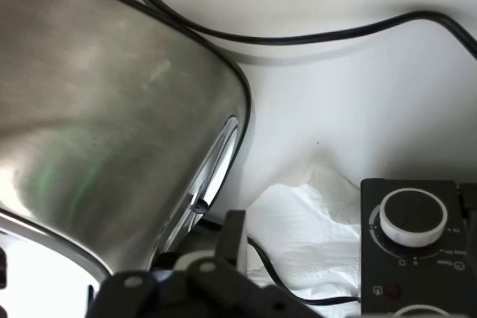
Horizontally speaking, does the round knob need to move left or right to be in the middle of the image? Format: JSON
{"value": "left"}
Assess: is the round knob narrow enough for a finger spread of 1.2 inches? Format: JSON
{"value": false}
